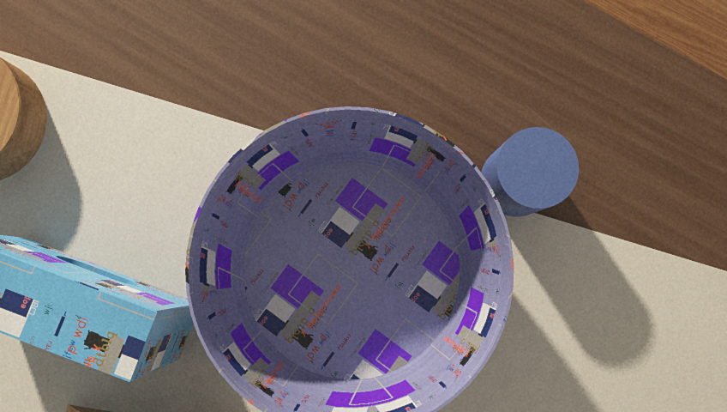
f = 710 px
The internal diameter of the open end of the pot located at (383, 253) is 5.1 inches.
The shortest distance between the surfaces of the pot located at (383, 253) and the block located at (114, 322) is 0.4 inches.
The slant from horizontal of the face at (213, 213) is 81°.
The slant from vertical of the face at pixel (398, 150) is 16°.
